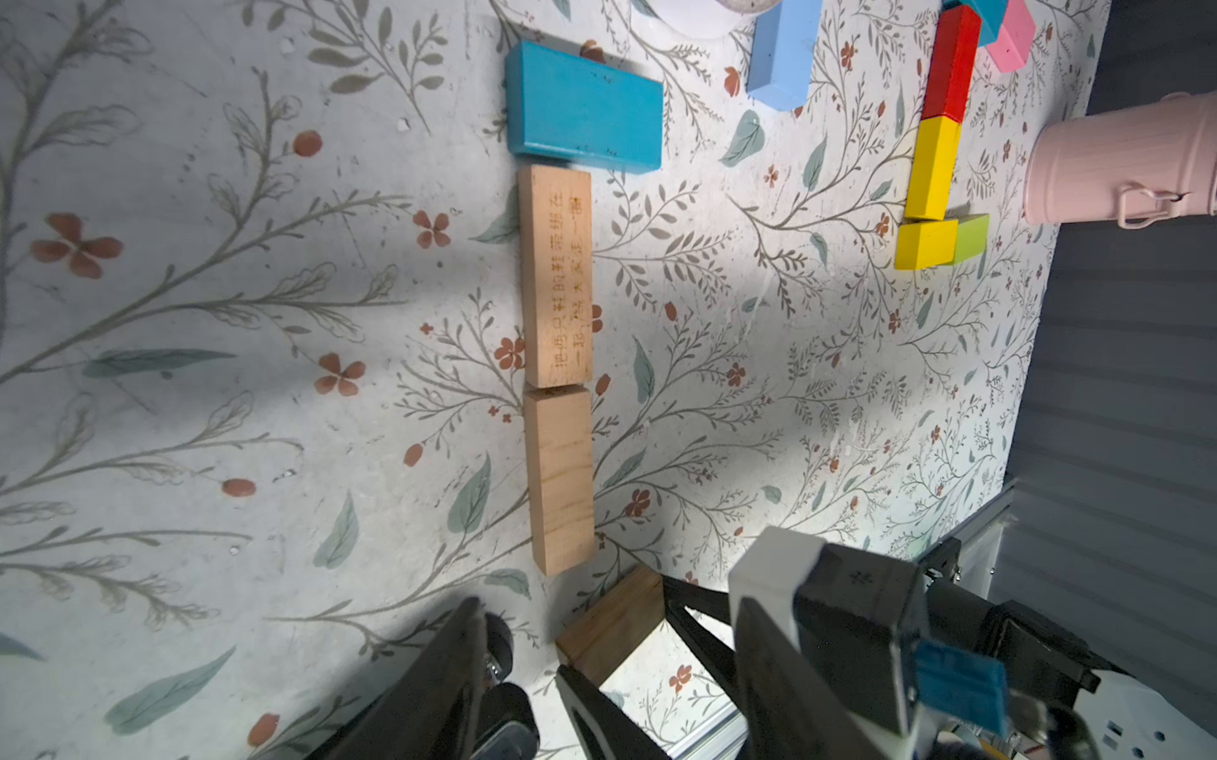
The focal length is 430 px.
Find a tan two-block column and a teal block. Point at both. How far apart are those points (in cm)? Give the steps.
Tan two-block column: pixel (556, 276), depth ≈ 15.7 cm
Teal block: pixel (584, 108), depth ≈ 14.8 cm
Offset across the image ≈ 5.4 cm
Depth offset = 15.7 − 14.8 = 0.9 cm
Total distance = √(offset across the image² + depth offset²) = √(5.4² + 0.9²) = 5.5 cm
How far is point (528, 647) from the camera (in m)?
0.200
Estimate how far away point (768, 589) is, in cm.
11.5
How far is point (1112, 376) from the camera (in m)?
0.524
